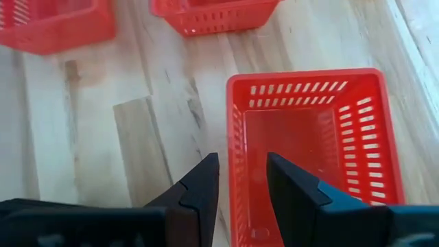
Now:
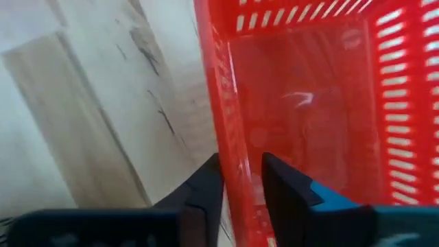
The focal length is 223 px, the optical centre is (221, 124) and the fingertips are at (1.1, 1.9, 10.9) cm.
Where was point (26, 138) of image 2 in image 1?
[111, 156]
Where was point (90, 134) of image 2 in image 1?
[151, 158]
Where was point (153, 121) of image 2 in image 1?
[192, 156]
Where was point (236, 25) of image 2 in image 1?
[249, 104]
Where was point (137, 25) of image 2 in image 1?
[192, 97]
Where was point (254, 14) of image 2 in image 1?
[260, 100]
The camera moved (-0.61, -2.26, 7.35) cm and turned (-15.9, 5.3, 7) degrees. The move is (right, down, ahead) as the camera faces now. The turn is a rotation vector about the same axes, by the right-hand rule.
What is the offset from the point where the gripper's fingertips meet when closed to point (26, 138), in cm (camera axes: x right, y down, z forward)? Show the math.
Same point in image 1: (111, 156)
Lens distortion: small
Corrected for the turn = (111, 156) rotated by (15.9, -5.3, -7) degrees = (86, 109)
Parallax in x = 86 - 26 = 60 px
Pixels from centre = 86 - 221 = -135 px
Depth = (focal length · move right - pixels from centre · move ahead) / parallax = (223 · (-0.61) - (-135) · 7.35) / 60 = (-136.03 - (-992.25)) / 60 = 856.22 / 60 = 14.3 cm
Right of the camera ≈ -12.7 cm
Down from the camera ≈ 1.0 cm
From the fingertips = (right, down, depth) - fingertips = (-12.7, 1.0, 14.3) - (1.1, 1.9, 10.9) = (-13.8, -0.9, 3.4) cm
Would closing now pinch that exact spot? no
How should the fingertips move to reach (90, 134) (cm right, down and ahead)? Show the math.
Same point in image 1: (151, 158)
Lens distortion: small
Corrected for the turn = (151, 158) rotated by (15.9, -5.3, -7) degrees = (129, 106)
Parallax in x = 129 - 90 = 39 px
Pixels from centre = 129 - 221 = -92 px
Depth = (focal length · move right - pixels from centre · move ahead) / parallax = (223 · (-0.61) - (-92) · 7.35) / 39 = (-136.03 - (-676.2)) / 39 = 540.17 / 39 = 13.9 cm
Right of the camera = (x - centre x) · depth / focal length = (90 - 221) · 13.9 / 223 = -8.2 cm
Down from the camera = (y - centre y) · depth / focal length = (134 - 124) · 13.9 / 223 = 0.6 cm
From the fingertips = (right, down, depth) - fingertips = (-8.2, 0.6, 13.9) - (1.1, 1.9, 10.9) = (-9.3, -1.3, 3.0) cm
Would closing now pinch that exact spot? no
